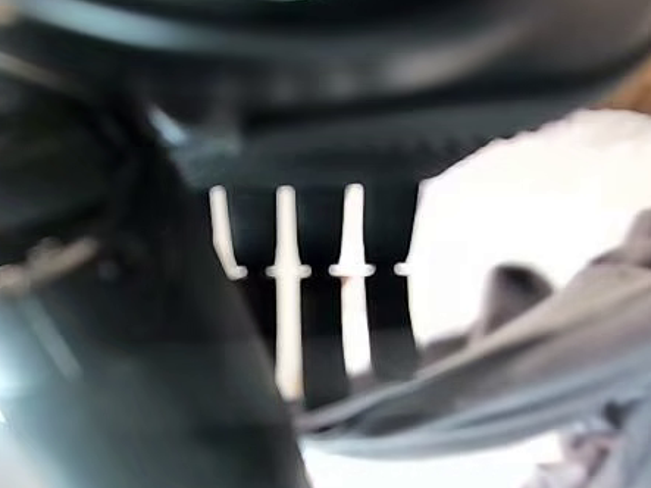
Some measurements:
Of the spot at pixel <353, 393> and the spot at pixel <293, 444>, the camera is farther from the spot at pixel <353, 393>.
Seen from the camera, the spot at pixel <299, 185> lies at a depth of 82 mm.
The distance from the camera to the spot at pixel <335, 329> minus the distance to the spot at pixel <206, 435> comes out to 56 mm.
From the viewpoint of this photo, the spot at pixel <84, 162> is 52 mm away.
